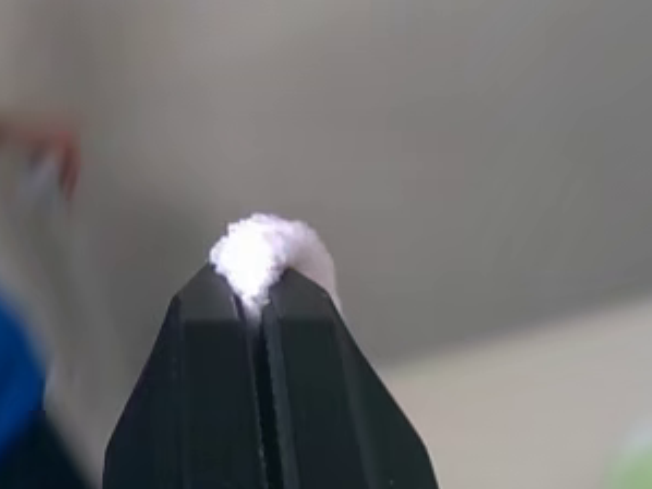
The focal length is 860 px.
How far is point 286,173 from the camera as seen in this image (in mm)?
1187

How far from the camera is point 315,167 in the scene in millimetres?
1183

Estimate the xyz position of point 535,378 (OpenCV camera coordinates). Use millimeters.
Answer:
(174, 114, 770)

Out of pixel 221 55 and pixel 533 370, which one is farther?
pixel 221 55

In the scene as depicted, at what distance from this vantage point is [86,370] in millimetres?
1291

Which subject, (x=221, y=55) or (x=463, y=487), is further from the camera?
(x=221, y=55)

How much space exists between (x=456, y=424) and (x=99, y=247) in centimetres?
66.3

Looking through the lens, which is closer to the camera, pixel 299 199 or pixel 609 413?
pixel 609 413

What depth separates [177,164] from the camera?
118.4cm

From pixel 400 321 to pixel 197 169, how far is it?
14.33 inches

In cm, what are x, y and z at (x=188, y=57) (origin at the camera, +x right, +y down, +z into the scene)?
(-18.3, -24.9, 113.3)

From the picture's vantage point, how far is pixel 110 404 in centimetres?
130.4

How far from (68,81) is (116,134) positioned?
0.322 feet

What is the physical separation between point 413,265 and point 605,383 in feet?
1.693

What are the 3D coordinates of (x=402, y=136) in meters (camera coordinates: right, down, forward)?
(0.097, -0.143, 1.166)

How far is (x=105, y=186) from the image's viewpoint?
1197mm

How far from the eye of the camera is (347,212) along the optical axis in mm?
1208

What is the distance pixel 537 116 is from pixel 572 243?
0.606 ft

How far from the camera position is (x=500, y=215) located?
1.207 m

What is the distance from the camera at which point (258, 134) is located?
45.94 inches

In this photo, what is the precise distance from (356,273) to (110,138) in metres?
0.397
